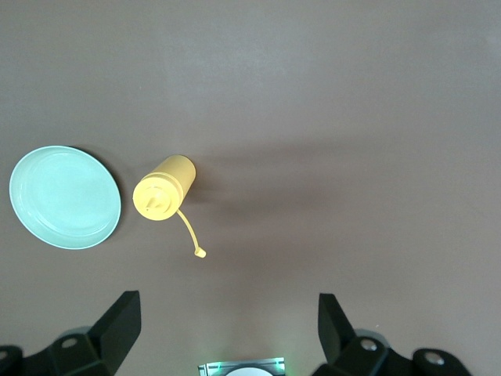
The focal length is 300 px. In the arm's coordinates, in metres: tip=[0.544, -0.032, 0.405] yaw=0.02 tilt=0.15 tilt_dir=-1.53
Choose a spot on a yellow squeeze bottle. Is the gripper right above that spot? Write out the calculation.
Yellow squeeze bottle: pixel (159, 195)
Spot straight below the gripper: (243, 164)
Error right in the picture ≈ -0.108 m
Error up in the picture ≈ -0.010 m
Picture right, in the arm's axes = (cos(yaw), sin(yaw)) = (cos(0.02), sin(0.02)) = (1.000, 0.020)
Picture up, in the arm's axes = (-sin(yaw), cos(yaw)) = (-0.020, 1.000)
Move = error right * picture right + error up * picture up = -0.108 * (1.000, 0.020) + (-0.010) * (-0.020, 1.000) = (-0.108, -0.012) m
Goal = tip + move = (0.544, -0.032) + (-0.108, -0.012) = (0.436, -0.044) m
Distance to move = sqrt((-0.108)^2 + (-0.012)^2) = 0.109 m
Lined up (within 0.02 m)? 0.109 >= 0.02, so no
